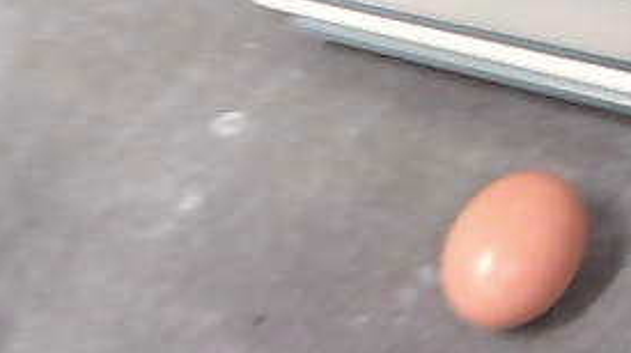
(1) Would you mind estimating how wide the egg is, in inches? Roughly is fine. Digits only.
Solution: 2
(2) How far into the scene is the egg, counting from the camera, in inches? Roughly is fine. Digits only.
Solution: 13
